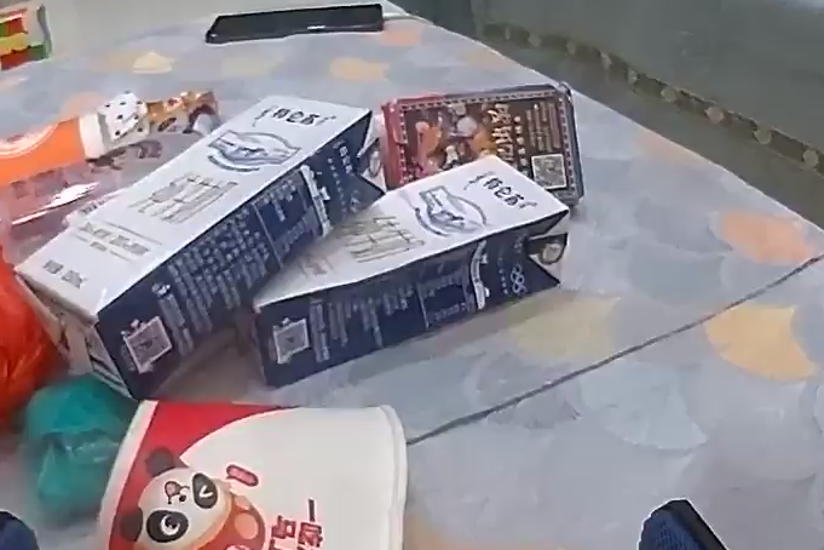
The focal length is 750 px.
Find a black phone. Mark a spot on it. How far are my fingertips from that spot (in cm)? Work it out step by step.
Where the fingertips would meet: at (340, 503), depth ~ 13.1 cm
Black phone: at (294, 23), depth ~ 64.7 cm
Forward = object depth - fingertip depth = 64.7 - 13.1 = 51.6 cm
Right of the fingertips ~ -4.3 cm
Down from the fingertips ~ -29.6 cm
Distance = sqrt(forward**2 + right**2 + down**2) = sqrt(51.6**2 + (-4.3)**2 + (-29.6)**2) = 59.6 cm
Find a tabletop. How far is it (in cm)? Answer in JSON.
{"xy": [645, 429], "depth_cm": 23.2}
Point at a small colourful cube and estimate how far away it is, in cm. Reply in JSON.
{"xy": [18, 38], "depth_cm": 70.0}
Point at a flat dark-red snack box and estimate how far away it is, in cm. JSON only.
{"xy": [482, 138], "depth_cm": 33.4}
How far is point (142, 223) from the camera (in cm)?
23.3
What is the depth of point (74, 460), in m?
0.210
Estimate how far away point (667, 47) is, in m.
0.971
